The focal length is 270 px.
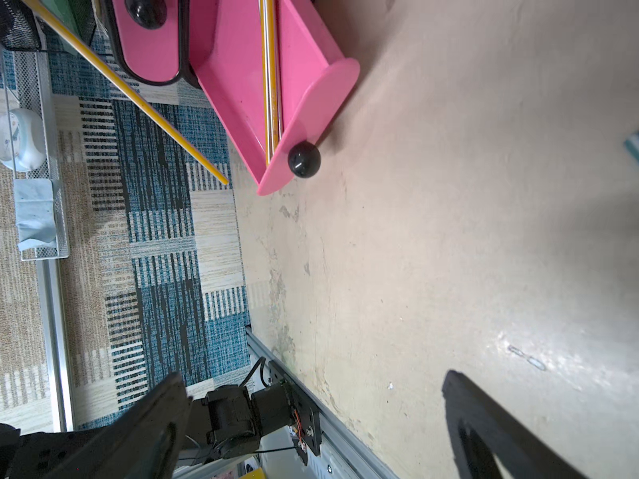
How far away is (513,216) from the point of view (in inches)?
5.67

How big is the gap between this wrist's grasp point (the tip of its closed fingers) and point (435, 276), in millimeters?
129

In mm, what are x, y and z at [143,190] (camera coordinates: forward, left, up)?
(658, 436, 114)

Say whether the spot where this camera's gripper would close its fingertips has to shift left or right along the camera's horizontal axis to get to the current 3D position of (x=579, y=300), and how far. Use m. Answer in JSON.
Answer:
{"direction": "right", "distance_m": 0.120}

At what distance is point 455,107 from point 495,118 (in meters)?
0.026

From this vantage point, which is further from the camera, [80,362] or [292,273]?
[80,362]

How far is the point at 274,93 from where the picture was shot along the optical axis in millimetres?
261

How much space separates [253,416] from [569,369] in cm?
41.6

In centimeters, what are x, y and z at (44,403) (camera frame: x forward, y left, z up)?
(55.9, 58.0, -32.3)

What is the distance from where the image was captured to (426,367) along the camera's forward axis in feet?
0.686

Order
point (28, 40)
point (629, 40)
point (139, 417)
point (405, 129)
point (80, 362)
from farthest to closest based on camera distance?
point (80, 362) → point (28, 40) → point (405, 129) → point (629, 40) → point (139, 417)

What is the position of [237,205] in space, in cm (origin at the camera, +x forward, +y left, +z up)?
(67.7, 20.9, 8.1)

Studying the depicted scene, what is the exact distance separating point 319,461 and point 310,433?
0.167 ft

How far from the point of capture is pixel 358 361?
288 millimetres

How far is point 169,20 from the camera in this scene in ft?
0.818

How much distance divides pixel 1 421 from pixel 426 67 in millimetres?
905

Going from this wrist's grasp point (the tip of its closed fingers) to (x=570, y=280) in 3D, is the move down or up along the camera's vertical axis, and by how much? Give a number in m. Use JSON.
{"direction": "up", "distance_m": 0.032}

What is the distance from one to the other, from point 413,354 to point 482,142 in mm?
153

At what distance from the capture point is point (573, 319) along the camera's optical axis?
0.421 ft

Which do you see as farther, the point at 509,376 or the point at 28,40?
the point at 28,40

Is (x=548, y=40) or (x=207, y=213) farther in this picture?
(x=207, y=213)

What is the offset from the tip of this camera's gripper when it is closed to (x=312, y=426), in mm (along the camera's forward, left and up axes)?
(305, 9, -208)

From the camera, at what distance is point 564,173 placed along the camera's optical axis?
124mm

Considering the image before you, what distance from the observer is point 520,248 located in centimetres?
14.3

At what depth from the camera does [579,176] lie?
0.394 feet

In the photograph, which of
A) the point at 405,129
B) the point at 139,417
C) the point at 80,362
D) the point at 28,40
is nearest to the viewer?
the point at 139,417

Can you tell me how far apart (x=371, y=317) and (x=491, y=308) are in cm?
11.6
